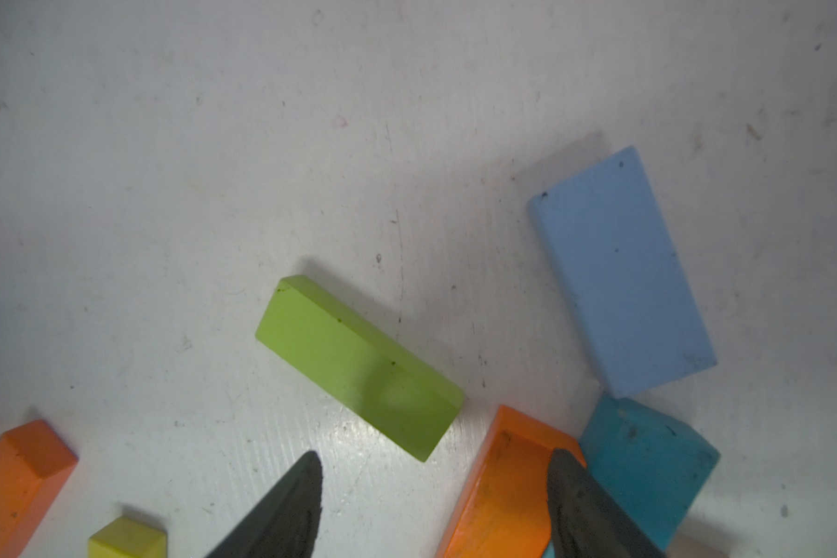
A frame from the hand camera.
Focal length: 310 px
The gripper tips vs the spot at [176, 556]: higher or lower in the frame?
The gripper tips are higher in the frame.

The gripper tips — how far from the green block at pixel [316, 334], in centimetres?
roughly 5.3 cm

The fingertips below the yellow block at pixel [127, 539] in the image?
No.

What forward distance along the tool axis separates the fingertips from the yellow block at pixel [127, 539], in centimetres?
1.7 cm.

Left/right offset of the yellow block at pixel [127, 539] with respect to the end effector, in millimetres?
About 135 mm to the left, I think.

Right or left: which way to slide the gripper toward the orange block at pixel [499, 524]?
I'm going with right.

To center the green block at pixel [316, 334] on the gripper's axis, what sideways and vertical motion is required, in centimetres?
It's 3.7 cm to the left and 2.6 cm up in the gripper's frame.

